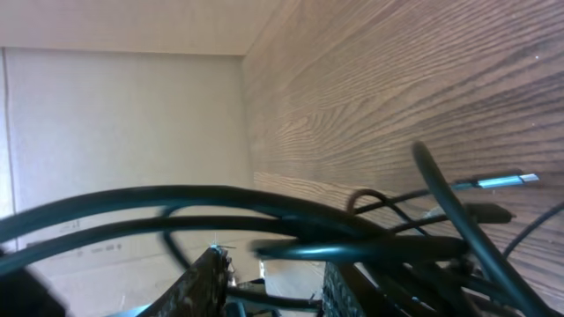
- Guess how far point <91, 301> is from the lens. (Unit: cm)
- Looks like 80.4 cm.
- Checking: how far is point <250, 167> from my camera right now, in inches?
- That's 39.3 in.
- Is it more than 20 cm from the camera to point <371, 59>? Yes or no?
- Yes
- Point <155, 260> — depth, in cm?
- Around 87.2 cm.
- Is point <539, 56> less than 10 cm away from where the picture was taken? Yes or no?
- No
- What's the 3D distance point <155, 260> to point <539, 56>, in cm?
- They're about 95.8 cm apart.
